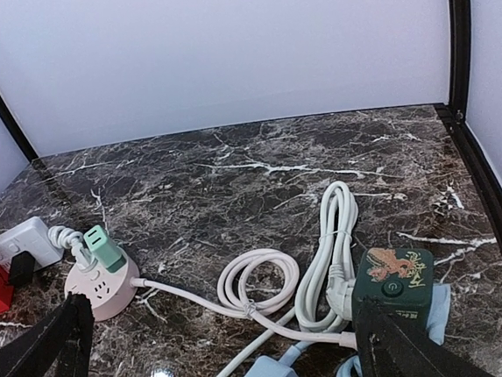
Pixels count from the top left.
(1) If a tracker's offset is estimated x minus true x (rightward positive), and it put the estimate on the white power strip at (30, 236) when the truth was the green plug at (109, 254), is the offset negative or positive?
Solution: Negative
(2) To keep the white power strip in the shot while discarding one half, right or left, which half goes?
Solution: Right
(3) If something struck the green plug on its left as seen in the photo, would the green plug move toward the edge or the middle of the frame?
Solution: The middle
